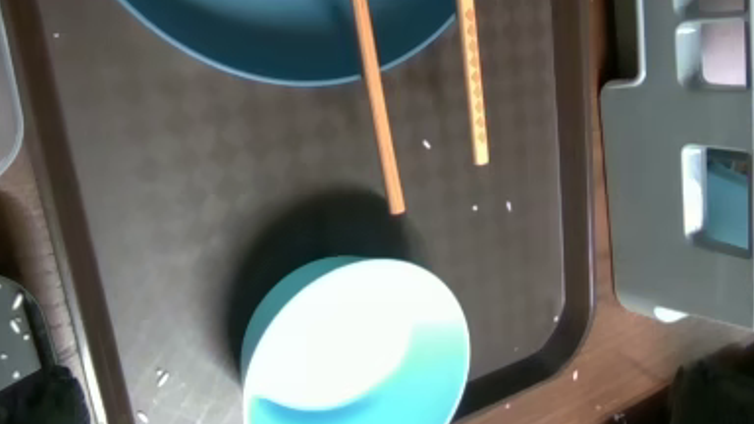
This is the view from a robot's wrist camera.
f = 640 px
Teleop check — nudging the hand 50 cm forward, would it still be short of the light blue cup at x=358, y=330?

No

What's the left-right separation from the fingertips to the light blue cup at x=358, y=330 in cm? Just the number. Positive means left.

0.8

